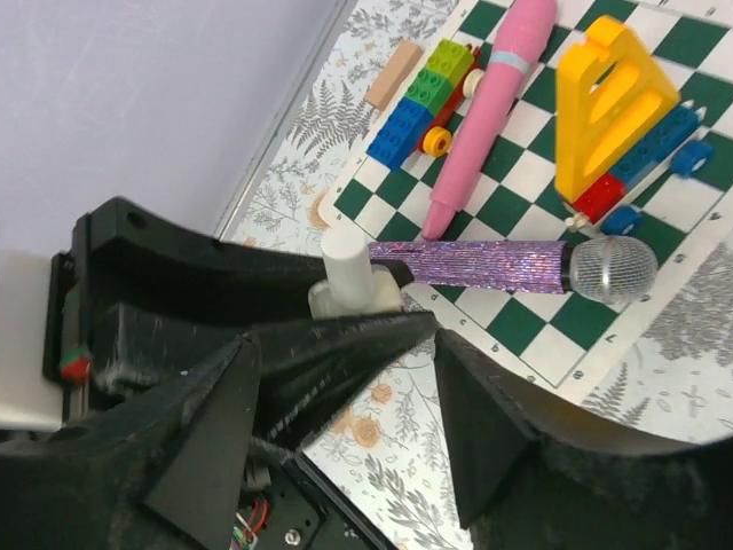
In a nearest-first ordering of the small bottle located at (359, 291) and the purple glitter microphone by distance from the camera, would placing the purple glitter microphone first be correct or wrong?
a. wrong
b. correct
a.
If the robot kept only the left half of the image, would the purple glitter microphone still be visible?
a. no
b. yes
a.
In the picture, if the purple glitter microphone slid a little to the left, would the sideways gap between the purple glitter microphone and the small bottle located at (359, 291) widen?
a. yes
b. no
b.
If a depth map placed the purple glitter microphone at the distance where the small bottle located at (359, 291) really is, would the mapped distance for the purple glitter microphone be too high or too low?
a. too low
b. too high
a.
